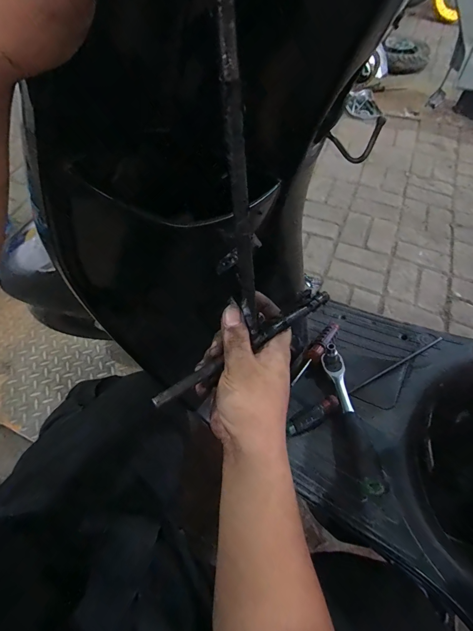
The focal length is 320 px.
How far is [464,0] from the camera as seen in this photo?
135.5cm

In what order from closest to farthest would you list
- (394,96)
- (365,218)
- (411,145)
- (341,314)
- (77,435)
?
1. (77,435)
2. (341,314)
3. (365,218)
4. (411,145)
5. (394,96)

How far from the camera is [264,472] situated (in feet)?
0.814

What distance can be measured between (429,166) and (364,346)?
1400 millimetres

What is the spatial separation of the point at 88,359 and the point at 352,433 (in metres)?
0.785

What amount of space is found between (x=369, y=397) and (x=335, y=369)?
0.249 feet

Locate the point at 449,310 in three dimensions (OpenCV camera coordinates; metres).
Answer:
(0.718, -0.016, 1.073)

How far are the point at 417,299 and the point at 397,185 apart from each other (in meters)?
0.680

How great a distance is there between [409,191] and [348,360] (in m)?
1.216

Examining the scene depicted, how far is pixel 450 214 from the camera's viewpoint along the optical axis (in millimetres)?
1366

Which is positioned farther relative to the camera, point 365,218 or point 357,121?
point 357,121

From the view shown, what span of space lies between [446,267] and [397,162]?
69.5 cm

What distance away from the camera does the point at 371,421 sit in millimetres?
554

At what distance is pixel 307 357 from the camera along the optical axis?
627 millimetres

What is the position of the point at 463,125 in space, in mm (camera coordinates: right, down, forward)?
(1276, -1070, 1791)

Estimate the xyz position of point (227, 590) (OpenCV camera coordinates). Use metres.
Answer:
(-0.007, 0.217, 0.252)

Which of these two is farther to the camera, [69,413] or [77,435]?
[69,413]

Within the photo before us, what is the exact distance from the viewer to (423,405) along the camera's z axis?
0.527m

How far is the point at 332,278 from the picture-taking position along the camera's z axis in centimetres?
114.4

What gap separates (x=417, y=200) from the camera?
1.429 meters

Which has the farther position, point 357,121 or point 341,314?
point 357,121

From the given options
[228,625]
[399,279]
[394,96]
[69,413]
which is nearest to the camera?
[228,625]

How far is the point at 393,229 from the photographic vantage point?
131.5cm
